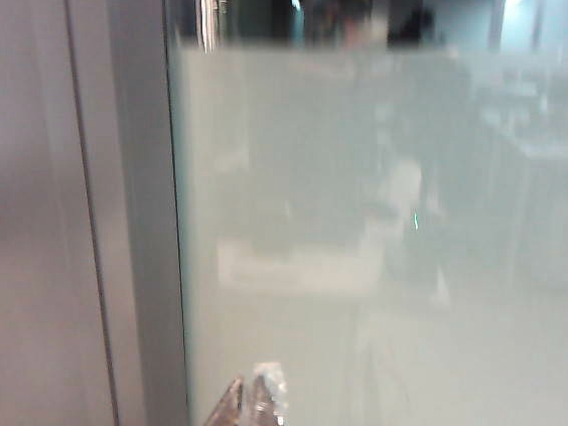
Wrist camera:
Q: How far is point <323, 45> located from point <463, 317>?
[A] 41.2 cm
[B] 22.3 cm
A: [B] 22.3 cm
Q: How far is point <367, 104> located from point <518, 176>?
[A] 11.2 cm
[B] 15.8 cm
A: [A] 11.2 cm
Q: How far is point <475, 110> located from point <431, 277>?
[A] 4.1 cm
[B] 8.6 cm
[C] 5.9 cm
[D] 12.4 cm
A: [D] 12.4 cm
